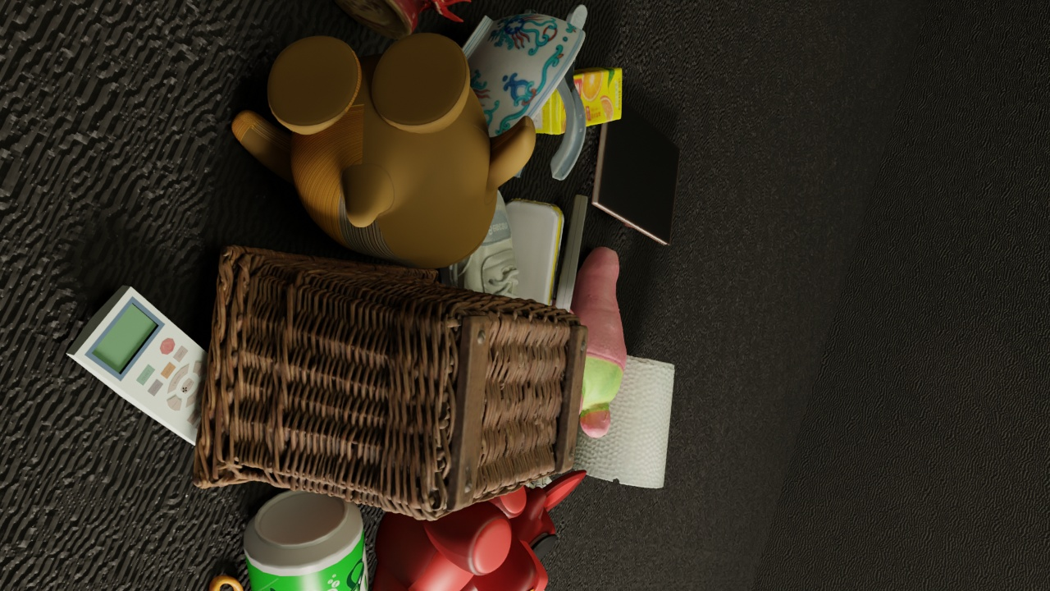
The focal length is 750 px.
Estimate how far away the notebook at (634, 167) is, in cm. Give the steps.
Edge pixels: (625, 107), (666, 244)
Real span parallel to the image plane ~ 18.5 cm
Span in pixels = sqrt((666 - 625)**2 + (244 - 107)**2) = 143 px
Distance from the camera = focal length * real span / span in pixels = 750 * 18.5 / 143 = 97.0 cm
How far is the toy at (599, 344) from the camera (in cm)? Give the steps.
Edge pixels: (592, 250), (606, 433)
Real span parallel to the image plane ~ 22.1 cm
Span in pixels = sqrt((606 - 592)**2 + (433 - 250)**2) = 184 px
Distance from the camera = focal length * real span / span in pixels = 750 * 22.1 / 184 = 90.1 cm
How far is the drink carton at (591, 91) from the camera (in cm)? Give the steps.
Edge pixels: (532, 117), (622, 93)
Real span parallel to the image plane ~ 9.9 cm
Span in pixels = sqrt((622 - 532)**2 + (117 - 93)**2) = 93 px
Distance from the camera = focal length * real span / span in pixels = 750 * 9.9 / 93 = 79.8 cm
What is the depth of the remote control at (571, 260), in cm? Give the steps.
Edge pixels: (583, 195), (561, 308)
Real span parallel to the image plane ~ 12.7 cm
Span in pixels = sqrt((583 - 561)**2 + (308 - 195)**2) = 115 px
Distance from the camera = focal length * real span / span in pixels = 750 * 12.7 / 115 = 82.8 cm
